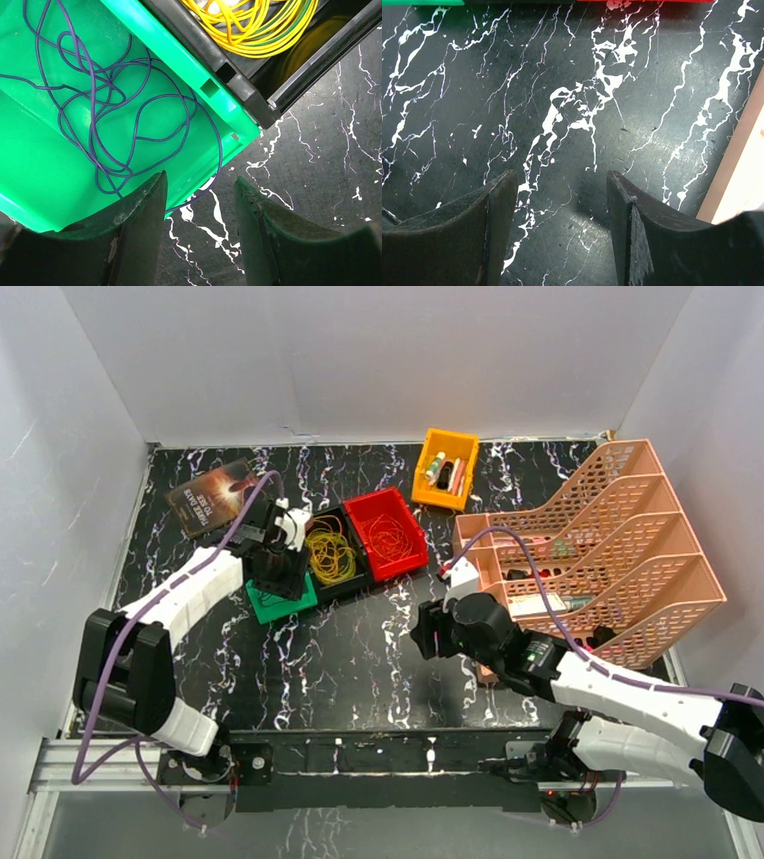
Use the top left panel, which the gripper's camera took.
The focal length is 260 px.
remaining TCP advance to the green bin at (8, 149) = 0.010 metres
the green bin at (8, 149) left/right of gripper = left
